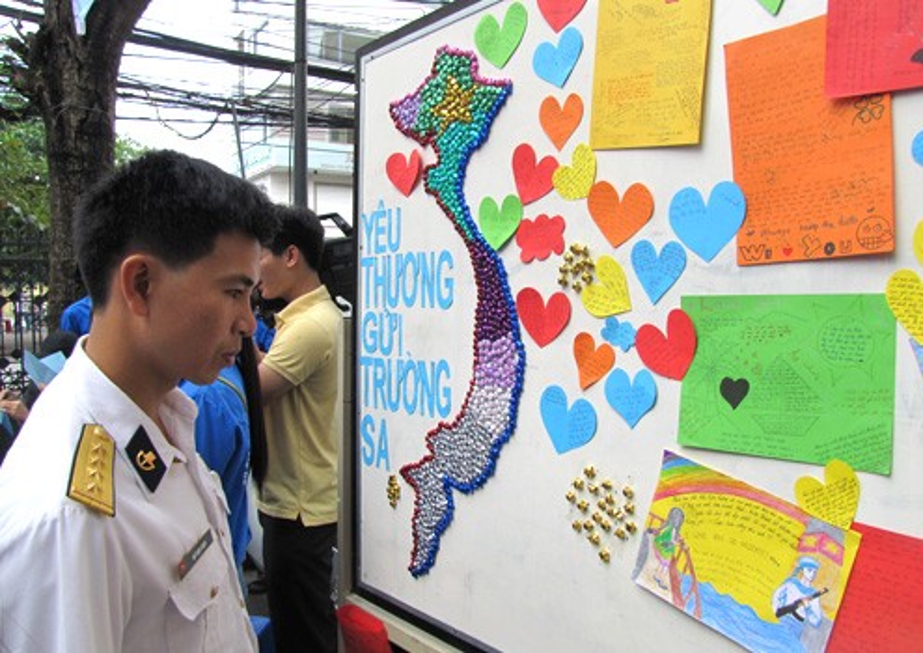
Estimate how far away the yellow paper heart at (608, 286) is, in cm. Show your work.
Opposite edges: (604, 255), (604, 318)
True span ≈ 10.6 cm
Span in the image = 318 - 255 = 63 px
Focal length ≈ 750 px
Distance from the camera = focal length · true span / span in the image = 750 · 10.6 / 63 = 126.2 cm
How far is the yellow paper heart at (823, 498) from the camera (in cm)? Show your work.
Opposite edges: (835, 459), (836, 526)
True span ≈ 8.7 cm
Span in the image = √((836 - 835)² + (526 - 459)²) = 67 px
Distance from the camera = focal length · true span / span in the image = 750 · 8.7 / 67 = 97.4 cm
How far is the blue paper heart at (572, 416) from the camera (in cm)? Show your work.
Opposite edges: (559, 386), (559, 453)
True span ≈ 11.9 cm
Span in the image = 453 - 386 = 67 px
Distance from the camera = focal length · true span / span in the image = 750 · 11.9 / 67 = 133.2 cm
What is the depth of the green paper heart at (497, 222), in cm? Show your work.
Opposite edges: (495, 200), (495, 250)
True span ≈ 9.8 cm
Span in the image = 250 - 200 = 50 px
Distance from the camera = focal length · true span / span in the image = 750 · 9.8 / 50 = 147.0 cm
